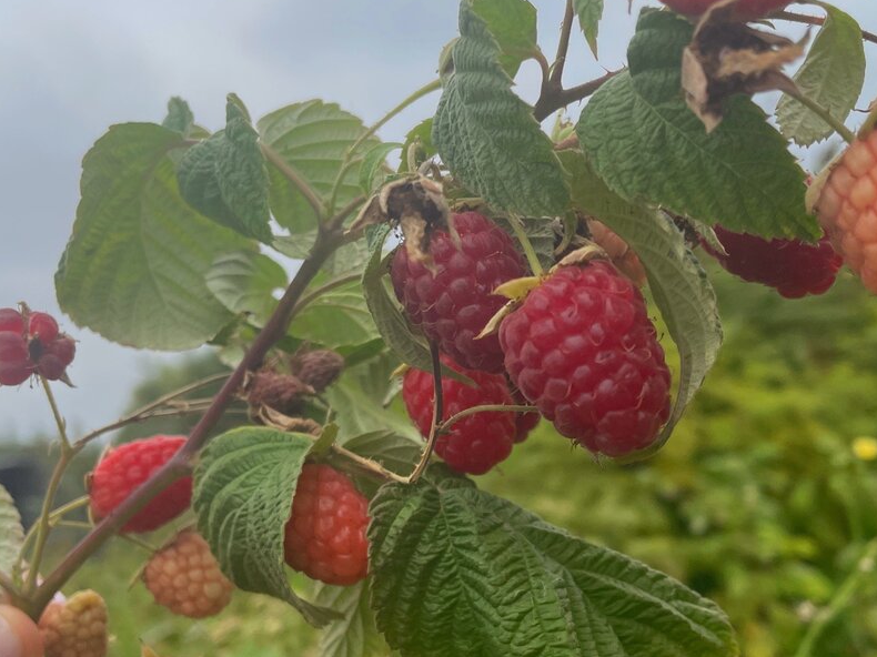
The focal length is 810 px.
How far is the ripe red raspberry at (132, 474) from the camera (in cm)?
16.6
